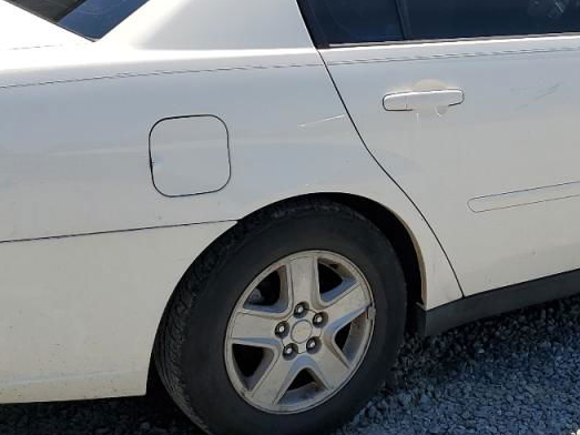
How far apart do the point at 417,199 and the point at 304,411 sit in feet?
2.18

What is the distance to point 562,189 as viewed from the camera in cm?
334

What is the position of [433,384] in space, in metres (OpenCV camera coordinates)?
(0.46, 0.53, 3.55)

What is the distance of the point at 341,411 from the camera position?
3.16m

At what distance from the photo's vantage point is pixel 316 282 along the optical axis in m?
3.02

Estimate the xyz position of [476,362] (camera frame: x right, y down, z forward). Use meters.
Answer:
(0.62, 0.48, 3.70)

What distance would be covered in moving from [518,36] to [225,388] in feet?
4.41

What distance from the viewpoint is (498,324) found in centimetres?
396

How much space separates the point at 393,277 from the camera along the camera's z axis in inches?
123

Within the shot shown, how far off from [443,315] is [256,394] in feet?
2.07

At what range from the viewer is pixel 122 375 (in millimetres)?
2847

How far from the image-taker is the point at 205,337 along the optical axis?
288 centimetres

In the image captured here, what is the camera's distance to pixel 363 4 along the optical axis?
10.0 feet

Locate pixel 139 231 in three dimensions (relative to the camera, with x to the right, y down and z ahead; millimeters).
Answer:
(-361, 31, 2706)

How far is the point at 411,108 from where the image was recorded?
9.90ft
